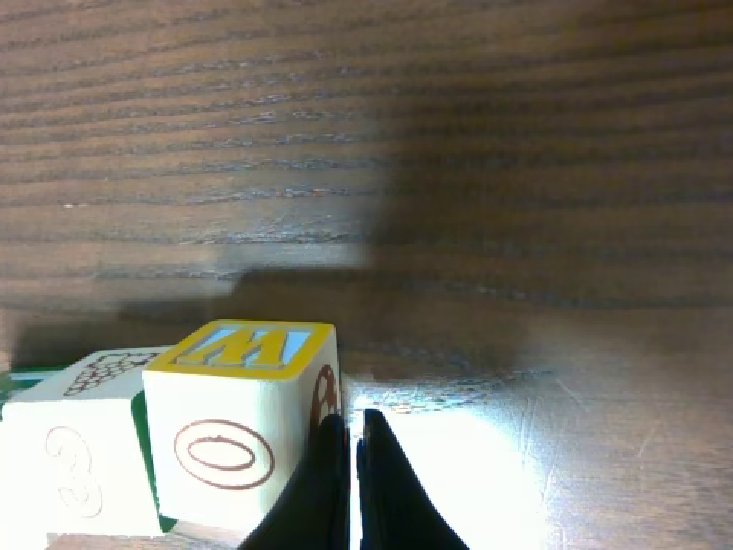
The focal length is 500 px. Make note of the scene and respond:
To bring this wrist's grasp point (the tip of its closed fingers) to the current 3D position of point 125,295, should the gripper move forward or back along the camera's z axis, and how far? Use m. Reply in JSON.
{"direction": "forward", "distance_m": 0.022}

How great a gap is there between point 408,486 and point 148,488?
2.04 inches

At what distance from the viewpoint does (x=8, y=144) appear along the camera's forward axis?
0.372ft

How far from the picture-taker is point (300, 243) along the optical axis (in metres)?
0.11

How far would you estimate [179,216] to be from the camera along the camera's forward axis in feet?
0.36

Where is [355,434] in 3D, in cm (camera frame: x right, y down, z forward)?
(-0.3, 3.7, 11.4)

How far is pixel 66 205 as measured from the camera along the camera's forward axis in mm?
114

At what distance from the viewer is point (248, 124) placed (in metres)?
0.10

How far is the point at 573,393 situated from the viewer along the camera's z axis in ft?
0.34

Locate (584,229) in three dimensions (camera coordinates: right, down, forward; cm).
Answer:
(4.1, -0.9, 9.6)

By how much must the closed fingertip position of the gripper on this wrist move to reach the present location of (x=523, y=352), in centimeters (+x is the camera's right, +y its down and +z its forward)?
(3.6, -1.9, 0.9)

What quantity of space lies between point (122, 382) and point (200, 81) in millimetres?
64

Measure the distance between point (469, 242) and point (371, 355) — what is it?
0.106ft

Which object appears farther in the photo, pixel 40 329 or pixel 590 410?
pixel 40 329

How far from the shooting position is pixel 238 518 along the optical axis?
0.08m

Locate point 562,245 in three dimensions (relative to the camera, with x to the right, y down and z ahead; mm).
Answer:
(38, -6, 97)

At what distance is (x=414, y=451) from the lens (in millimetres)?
113

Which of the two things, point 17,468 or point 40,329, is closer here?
point 17,468

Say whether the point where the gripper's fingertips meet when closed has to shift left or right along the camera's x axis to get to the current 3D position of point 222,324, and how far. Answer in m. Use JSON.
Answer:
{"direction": "left", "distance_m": 0.028}

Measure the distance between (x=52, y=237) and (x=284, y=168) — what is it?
62mm

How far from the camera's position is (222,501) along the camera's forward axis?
0.273 feet

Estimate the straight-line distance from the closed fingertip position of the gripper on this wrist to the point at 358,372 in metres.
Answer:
0.02

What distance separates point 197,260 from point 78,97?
0.149 feet

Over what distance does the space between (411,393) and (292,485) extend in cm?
4.8

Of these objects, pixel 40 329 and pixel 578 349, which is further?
pixel 40 329
